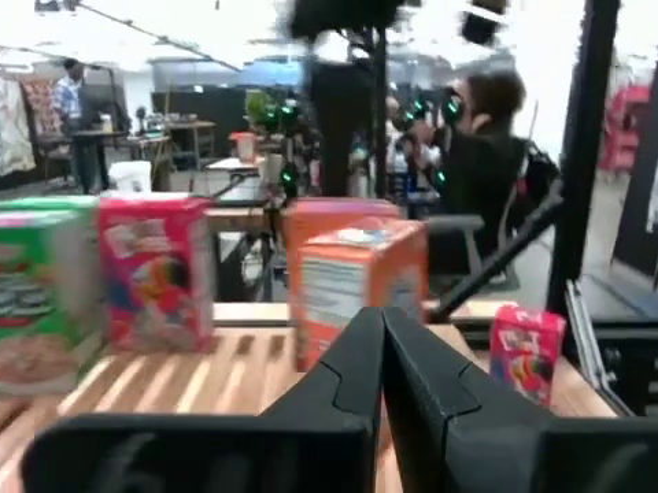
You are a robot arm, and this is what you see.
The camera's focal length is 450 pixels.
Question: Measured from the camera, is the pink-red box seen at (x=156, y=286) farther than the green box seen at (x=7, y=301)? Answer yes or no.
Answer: yes

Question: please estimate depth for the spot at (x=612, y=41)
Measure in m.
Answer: 0.543 metres

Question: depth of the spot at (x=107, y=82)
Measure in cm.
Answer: 460.1 centimetres

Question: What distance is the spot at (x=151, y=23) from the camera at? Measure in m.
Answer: 4.526 metres

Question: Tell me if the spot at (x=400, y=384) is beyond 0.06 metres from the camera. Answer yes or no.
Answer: yes

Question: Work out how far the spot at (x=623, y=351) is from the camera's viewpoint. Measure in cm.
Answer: 66.0 centimetres

